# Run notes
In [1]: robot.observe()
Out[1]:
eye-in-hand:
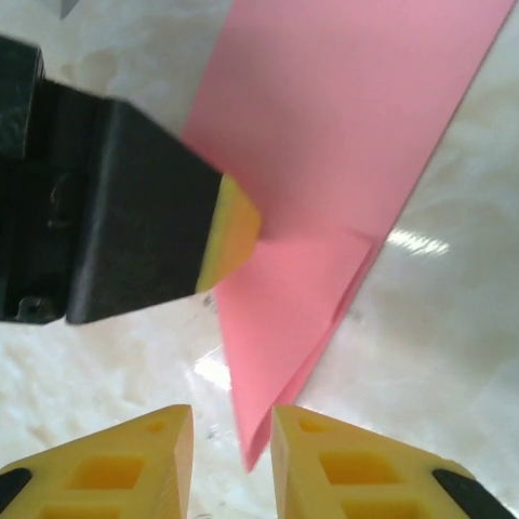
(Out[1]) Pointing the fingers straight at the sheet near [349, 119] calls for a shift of 4.0 cm to the right and 5.4 cm up.
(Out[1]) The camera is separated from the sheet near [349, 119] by 14.5 cm.
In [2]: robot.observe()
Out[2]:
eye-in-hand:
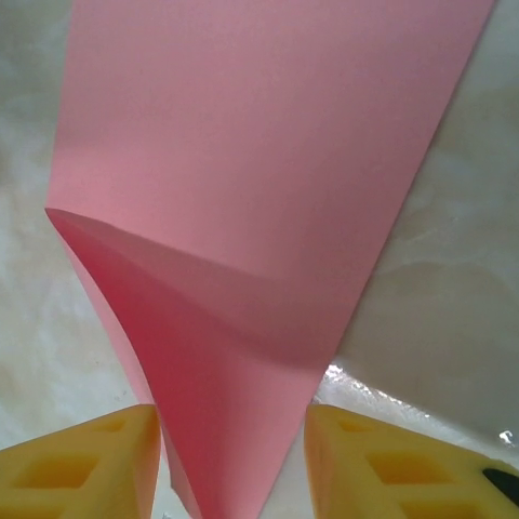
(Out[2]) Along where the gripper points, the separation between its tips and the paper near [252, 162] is 3.6 cm.
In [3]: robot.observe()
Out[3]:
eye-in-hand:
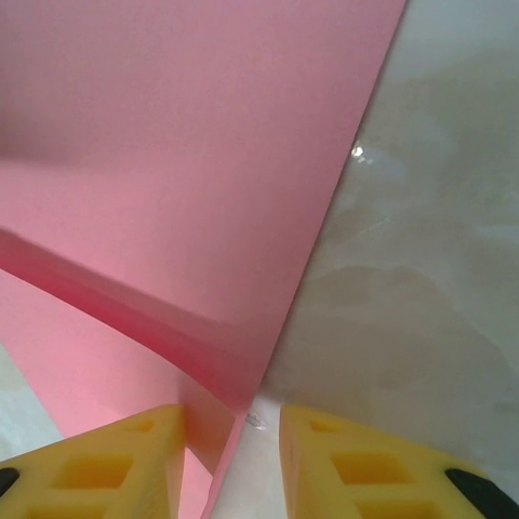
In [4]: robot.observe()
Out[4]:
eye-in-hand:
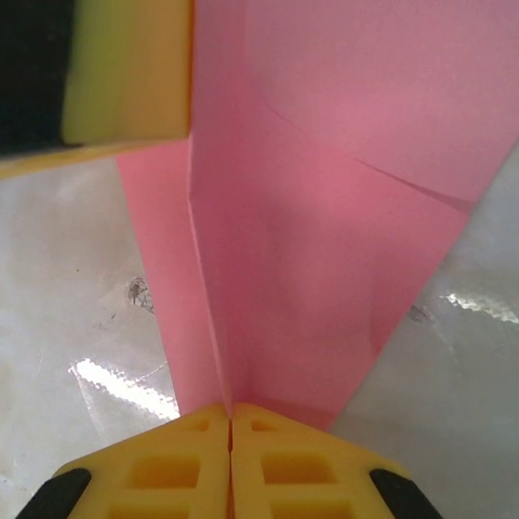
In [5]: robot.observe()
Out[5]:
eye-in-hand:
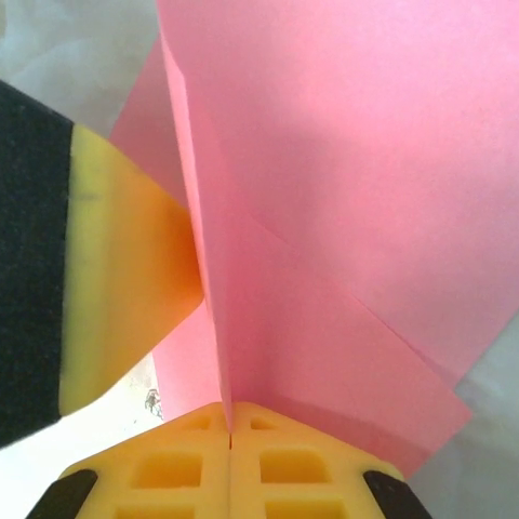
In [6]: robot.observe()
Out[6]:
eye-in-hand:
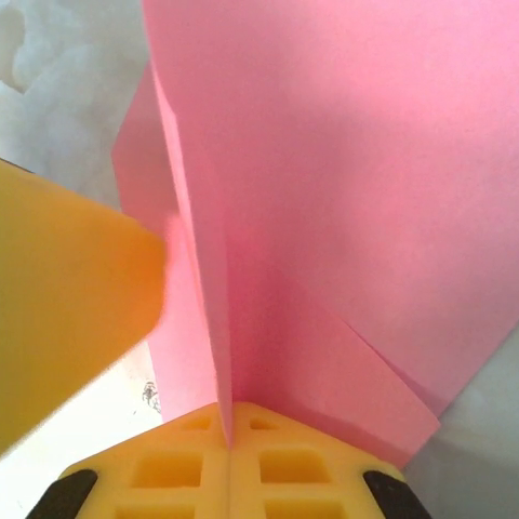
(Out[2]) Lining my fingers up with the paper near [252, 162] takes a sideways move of 0.5 cm to the right.
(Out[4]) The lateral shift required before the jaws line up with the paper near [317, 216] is 1.7 cm to the right.
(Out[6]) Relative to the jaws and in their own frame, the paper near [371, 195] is 2.4 cm to the right, 5.1 cm up and 0.4 cm forward.
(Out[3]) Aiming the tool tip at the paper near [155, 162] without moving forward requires 1.8 cm to the left and 5.1 cm up.
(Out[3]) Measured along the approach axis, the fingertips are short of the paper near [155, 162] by 2.8 cm.
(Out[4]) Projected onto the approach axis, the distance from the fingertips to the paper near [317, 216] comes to 1.3 cm.
